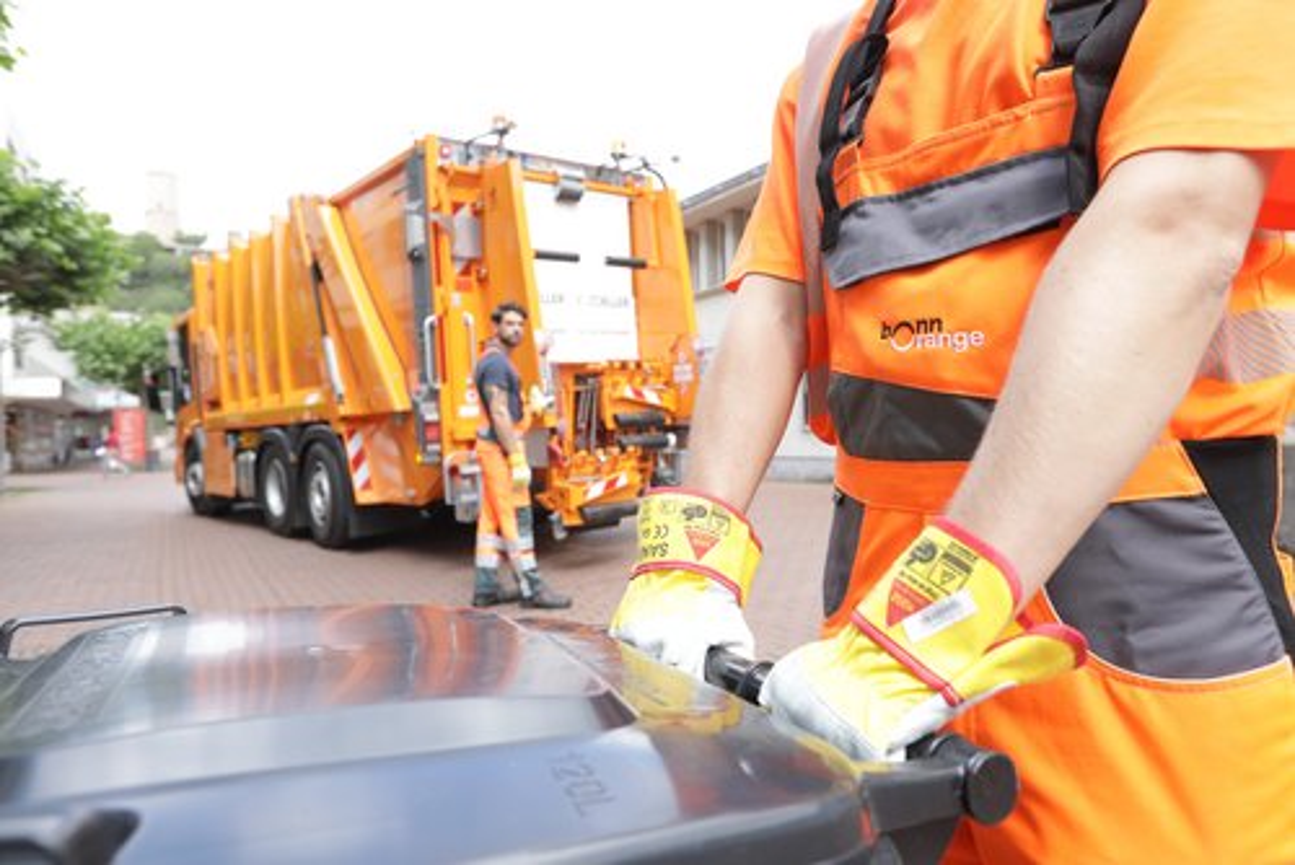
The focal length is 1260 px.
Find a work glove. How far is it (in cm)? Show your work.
Pixel: (920, 651)
Edges: (780, 716), (1019, 599)
Apparent span = sqrt((1019 - 780)**2 + (716 - 599)**2) = 266 px
Real span ~ 23.9 cm
Distance from the camera = focal length * real span / apparent span = 1260 * 23.9 / 266 = 113.2 cm
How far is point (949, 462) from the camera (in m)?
1.32
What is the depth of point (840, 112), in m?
1.48
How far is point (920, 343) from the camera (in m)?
1.33
